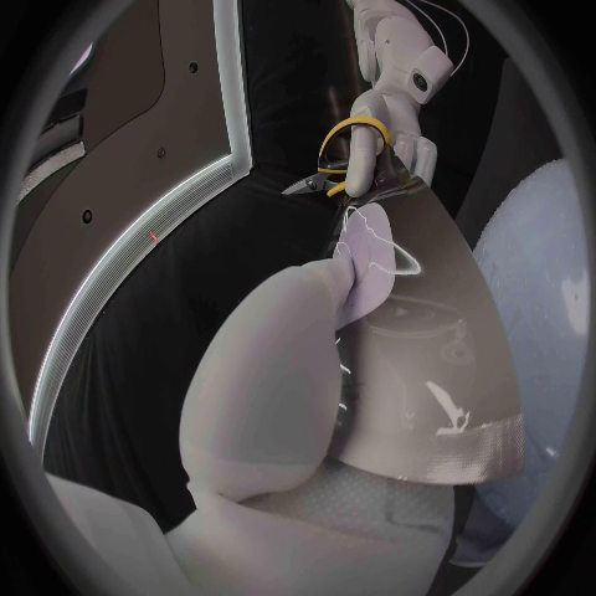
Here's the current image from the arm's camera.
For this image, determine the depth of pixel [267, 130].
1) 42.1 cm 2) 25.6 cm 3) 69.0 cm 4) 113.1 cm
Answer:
4)
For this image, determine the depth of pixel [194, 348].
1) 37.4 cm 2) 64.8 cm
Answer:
2)
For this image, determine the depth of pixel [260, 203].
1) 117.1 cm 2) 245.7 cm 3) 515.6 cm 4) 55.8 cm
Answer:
1)
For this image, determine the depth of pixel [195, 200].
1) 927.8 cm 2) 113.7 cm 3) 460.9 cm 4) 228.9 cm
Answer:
2)
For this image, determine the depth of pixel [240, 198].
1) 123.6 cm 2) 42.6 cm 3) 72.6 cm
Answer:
1)
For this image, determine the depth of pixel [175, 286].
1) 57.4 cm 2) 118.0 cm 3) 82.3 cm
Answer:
3)
